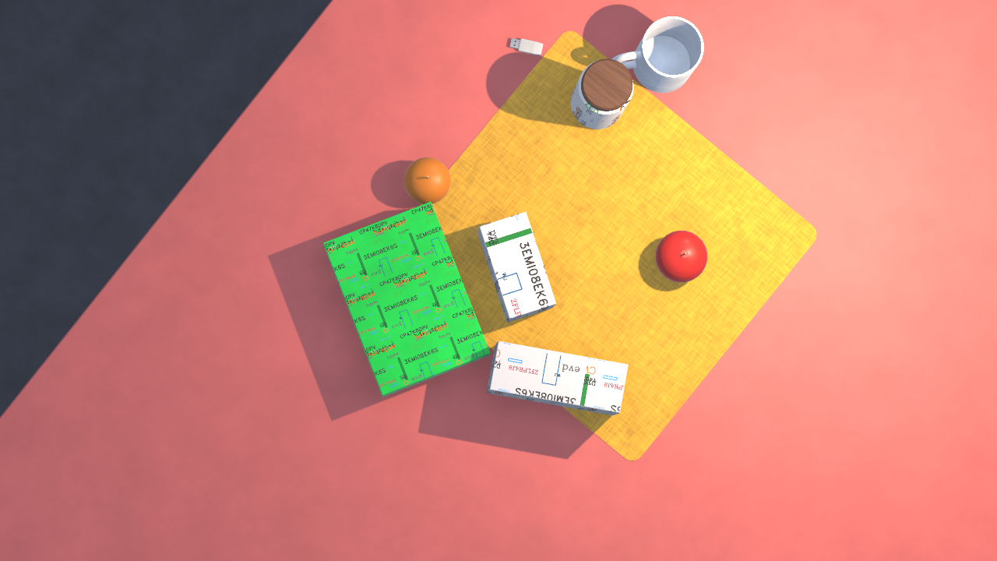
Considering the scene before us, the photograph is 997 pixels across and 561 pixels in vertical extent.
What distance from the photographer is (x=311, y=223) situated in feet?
9.39

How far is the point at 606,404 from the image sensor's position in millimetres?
2764

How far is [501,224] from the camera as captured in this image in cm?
280.4

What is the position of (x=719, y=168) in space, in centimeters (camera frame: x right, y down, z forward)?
(29.0, -14.7, 289.3)

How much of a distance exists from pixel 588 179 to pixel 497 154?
123mm

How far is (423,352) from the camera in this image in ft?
9.17

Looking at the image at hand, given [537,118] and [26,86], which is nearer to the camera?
[537,118]

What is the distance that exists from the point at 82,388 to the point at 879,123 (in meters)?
1.09

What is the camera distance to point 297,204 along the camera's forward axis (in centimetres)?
286.2

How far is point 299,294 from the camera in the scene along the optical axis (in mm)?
2852

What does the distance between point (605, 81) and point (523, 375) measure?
38.2 centimetres

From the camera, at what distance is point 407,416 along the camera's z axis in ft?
9.33

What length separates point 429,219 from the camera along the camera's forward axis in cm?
281.0

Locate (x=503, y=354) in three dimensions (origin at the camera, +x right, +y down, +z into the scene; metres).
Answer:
(0.006, 0.092, 2.763)

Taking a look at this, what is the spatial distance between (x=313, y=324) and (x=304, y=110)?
0.919 feet

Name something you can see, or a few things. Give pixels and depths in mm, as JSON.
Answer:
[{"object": "USB stick", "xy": [526, 46], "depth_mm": 2889}]
